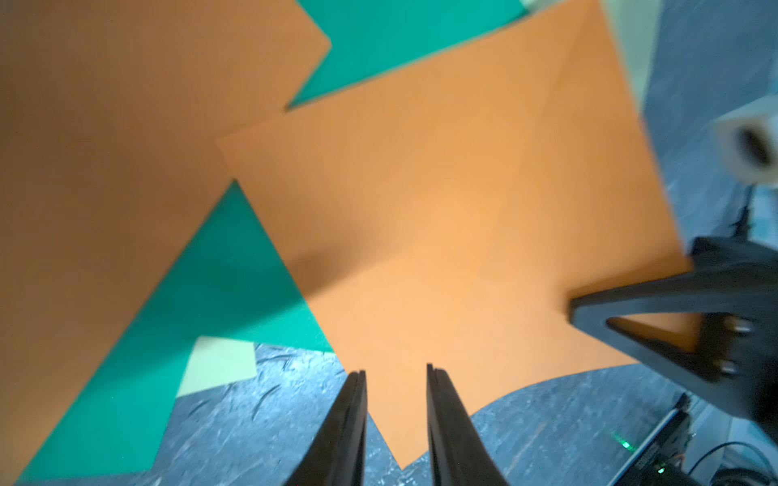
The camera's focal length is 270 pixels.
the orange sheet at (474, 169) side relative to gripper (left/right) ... right
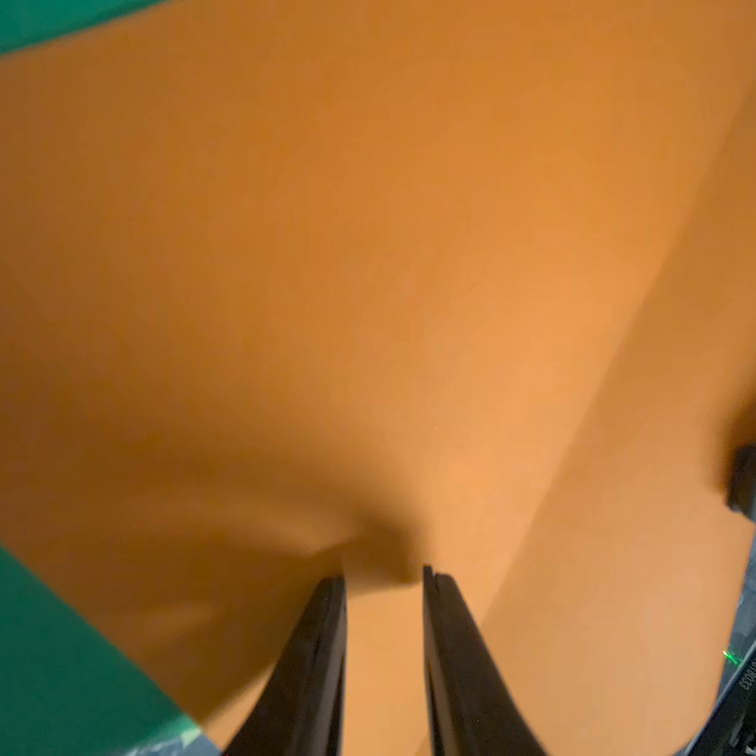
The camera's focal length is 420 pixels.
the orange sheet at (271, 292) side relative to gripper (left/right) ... left
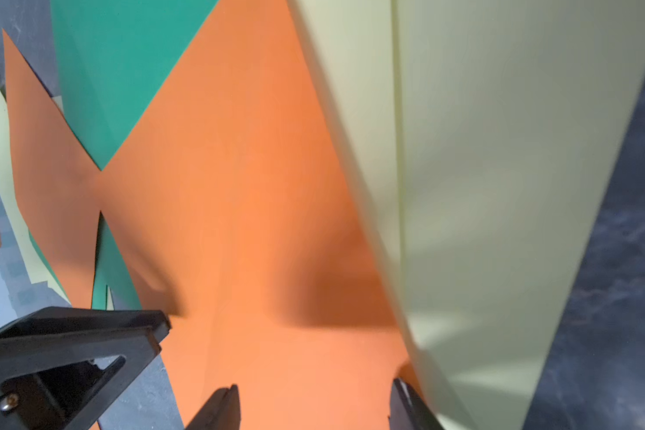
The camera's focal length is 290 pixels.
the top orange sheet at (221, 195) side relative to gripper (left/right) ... left
